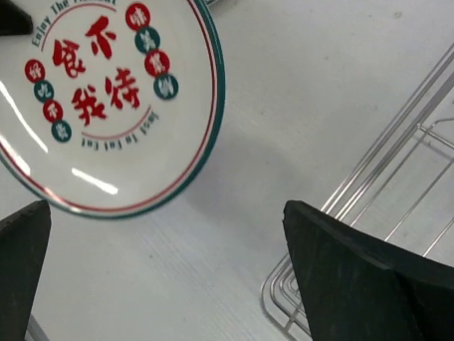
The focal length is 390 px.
What side-to-side motion aligns the claw with the dish rack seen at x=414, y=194? Answer in a sentence.
It comes to 9.2 inches right.

Question for the scene: gripper goes 10 inches ahead in its facing direction — is the dish rack still beyond it?
no

